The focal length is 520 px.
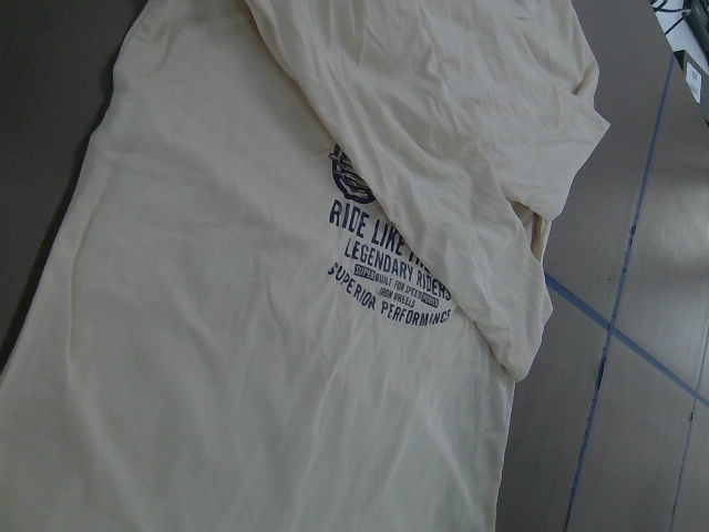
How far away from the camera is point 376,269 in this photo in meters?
0.354

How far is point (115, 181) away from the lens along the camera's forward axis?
0.784 ft

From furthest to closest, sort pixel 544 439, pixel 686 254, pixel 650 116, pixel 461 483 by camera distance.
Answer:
pixel 686 254
pixel 650 116
pixel 544 439
pixel 461 483

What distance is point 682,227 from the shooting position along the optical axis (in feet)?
2.548

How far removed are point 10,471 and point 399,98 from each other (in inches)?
11.93

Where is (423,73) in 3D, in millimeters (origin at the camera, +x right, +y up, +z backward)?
(49, 139, -367)

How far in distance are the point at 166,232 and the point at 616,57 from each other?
0.562 m

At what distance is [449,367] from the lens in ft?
1.362

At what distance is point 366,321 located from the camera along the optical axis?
34.9 centimetres

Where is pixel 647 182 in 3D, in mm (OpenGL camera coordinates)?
(382, 114, -673)

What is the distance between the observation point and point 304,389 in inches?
12.52

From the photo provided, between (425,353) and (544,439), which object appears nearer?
(425,353)

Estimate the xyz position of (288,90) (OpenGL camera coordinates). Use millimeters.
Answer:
(-39, 104, -299)

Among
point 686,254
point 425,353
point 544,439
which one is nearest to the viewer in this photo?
point 425,353

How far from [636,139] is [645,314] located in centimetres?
23.4

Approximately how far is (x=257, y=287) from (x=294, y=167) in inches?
2.92

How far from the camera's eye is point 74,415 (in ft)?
0.767

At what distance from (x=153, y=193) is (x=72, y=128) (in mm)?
44

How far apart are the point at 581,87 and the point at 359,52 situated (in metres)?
0.301

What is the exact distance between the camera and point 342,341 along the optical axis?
33.6 centimetres

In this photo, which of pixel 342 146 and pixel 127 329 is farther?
pixel 342 146

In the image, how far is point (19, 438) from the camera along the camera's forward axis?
0.220 m

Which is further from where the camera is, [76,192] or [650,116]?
[650,116]
